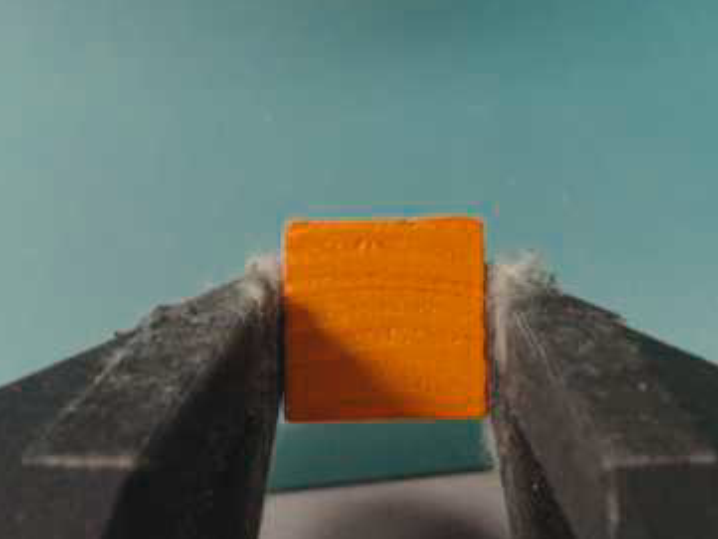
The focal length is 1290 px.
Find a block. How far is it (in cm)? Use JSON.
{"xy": [386, 319], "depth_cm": 13.9}
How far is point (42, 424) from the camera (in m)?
0.097
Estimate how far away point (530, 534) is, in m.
0.135
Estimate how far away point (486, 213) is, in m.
0.333
